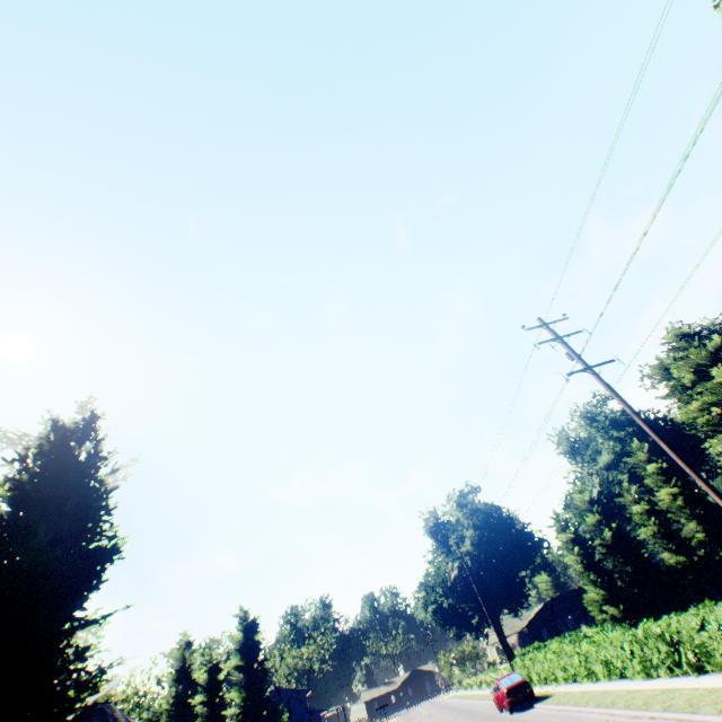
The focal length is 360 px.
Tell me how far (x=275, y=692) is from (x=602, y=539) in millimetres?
61159

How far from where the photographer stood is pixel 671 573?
36.3 metres

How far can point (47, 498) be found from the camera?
7.74 metres

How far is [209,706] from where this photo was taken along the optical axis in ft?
169

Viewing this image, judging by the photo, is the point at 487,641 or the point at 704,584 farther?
the point at 487,641

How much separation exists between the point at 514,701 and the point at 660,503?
35.3 meters

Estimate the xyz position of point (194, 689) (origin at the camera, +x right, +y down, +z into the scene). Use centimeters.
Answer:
(-3270, 6462, 7094)

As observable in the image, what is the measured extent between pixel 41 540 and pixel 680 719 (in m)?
16.8

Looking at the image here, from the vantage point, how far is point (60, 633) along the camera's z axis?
643 cm

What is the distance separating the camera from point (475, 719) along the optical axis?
25.9 m

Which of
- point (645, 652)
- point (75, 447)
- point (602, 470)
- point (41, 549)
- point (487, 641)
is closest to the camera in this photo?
point (41, 549)

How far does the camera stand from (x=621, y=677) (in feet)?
63.1

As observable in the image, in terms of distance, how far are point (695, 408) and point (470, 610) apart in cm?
3976

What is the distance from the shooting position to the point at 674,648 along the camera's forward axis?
596 inches

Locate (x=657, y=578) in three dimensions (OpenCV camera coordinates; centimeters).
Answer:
(3045, 2233, 3712)

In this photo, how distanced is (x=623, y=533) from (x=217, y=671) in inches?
2324

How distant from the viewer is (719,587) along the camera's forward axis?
35.0 metres

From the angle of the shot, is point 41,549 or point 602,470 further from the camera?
point 602,470

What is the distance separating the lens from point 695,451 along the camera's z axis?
185 feet

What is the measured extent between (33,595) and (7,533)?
5.32 ft

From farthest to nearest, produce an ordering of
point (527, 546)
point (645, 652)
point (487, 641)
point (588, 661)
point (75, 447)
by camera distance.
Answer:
point (487, 641) > point (527, 546) > point (588, 661) > point (645, 652) > point (75, 447)

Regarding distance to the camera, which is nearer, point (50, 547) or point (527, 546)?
point (50, 547)

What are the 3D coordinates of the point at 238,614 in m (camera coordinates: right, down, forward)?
(-15.16, 31.37, 44.72)
